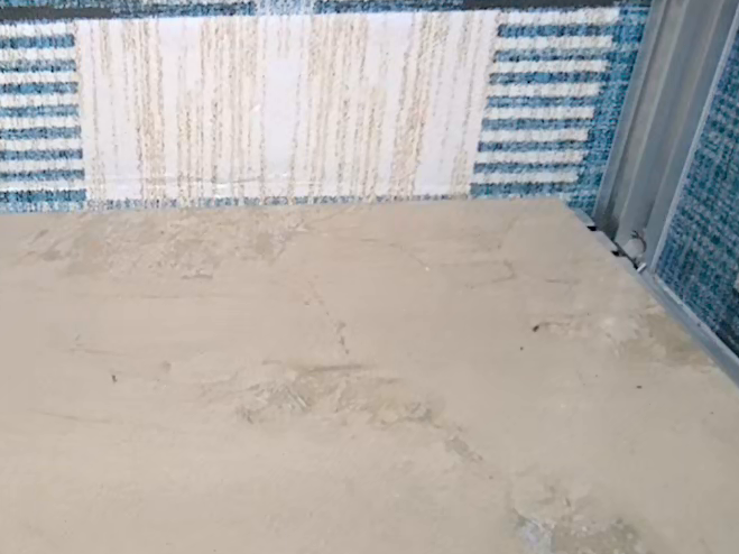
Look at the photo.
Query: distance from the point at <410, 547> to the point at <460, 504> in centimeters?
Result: Roughly 2.9 cm
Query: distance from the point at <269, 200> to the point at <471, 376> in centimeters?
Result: Roughly 20.5 cm
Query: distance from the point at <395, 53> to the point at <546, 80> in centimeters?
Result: Roughly 9.7 cm
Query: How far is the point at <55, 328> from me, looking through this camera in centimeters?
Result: Roughly 34.9 cm
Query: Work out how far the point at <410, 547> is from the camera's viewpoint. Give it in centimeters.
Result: Roughly 28.1 cm
